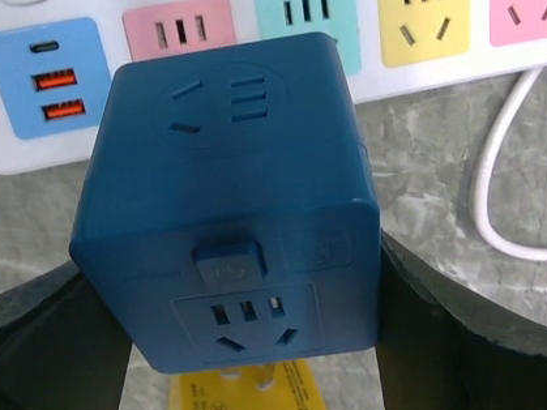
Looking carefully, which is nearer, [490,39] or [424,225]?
[490,39]

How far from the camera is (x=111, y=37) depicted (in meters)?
0.16

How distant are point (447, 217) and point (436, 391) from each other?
186mm

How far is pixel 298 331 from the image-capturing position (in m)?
0.12

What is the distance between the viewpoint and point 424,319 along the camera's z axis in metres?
0.09

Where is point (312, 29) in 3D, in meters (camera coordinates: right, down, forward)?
(0.013, -0.059, 0.169)

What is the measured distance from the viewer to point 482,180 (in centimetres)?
23.8

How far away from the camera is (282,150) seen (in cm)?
10.1

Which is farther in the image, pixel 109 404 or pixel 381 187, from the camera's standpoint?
pixel 381 187

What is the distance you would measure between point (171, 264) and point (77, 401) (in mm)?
33

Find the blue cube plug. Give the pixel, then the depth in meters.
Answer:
[236,217], 0.092 meters

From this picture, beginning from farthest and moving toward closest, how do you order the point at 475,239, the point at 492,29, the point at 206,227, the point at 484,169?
the point at 475,239
the point at 484,169
the point at 492,29
the point at 206,227

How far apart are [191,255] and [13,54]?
100 mm

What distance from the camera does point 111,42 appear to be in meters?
0.16

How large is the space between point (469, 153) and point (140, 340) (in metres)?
0.18

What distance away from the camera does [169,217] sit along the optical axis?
9.4 centimetres

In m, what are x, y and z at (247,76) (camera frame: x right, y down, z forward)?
(-0.006, -0.030, 0.117)

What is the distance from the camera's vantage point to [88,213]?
0.321 ft
